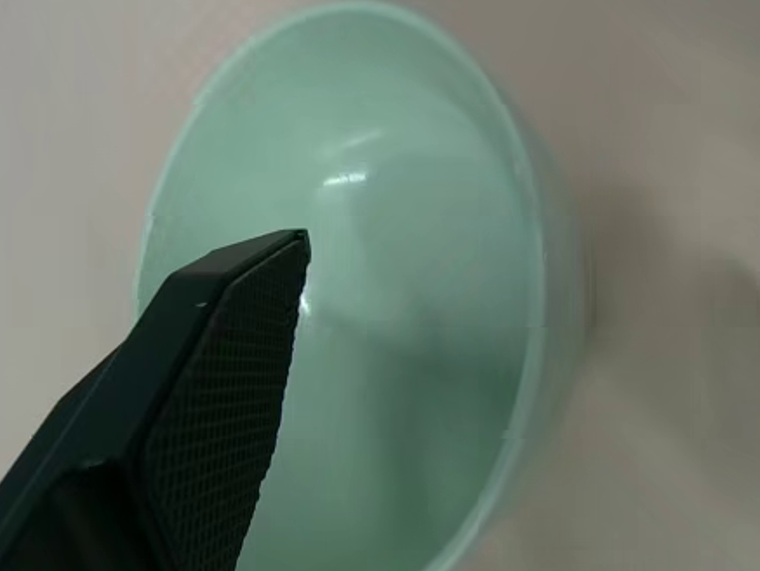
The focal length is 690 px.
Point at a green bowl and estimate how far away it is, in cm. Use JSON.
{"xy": [357, 291], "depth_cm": 18.4}
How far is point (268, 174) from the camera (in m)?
0.185
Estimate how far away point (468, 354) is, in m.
0.160
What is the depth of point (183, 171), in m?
0.174
